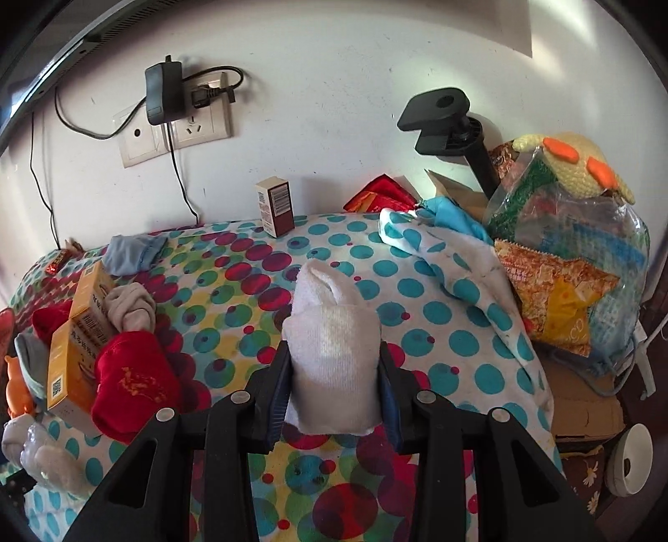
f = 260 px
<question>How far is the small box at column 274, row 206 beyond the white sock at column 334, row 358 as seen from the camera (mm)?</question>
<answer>Roughly 168 millimeters</answer>
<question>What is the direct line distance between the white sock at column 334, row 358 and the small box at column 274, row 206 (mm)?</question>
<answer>Roughly 211 millimeters</answer>
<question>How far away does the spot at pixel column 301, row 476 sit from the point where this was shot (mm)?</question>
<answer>Roughly 110 millimeters</answer>
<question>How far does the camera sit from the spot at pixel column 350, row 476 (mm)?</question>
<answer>Roughly 109 millimeters</answer>
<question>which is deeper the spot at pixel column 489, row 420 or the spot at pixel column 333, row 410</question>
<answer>The spot at pixel column 333, row 410</answer>
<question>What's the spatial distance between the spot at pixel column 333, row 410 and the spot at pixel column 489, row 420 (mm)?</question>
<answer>Roughly 58 millimeters</answer>
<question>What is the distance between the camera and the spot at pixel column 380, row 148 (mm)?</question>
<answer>Roughly 277 millimeters</answer>
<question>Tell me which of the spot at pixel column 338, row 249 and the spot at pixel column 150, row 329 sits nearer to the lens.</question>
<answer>The spot at pixel column 150, row 329</answer>
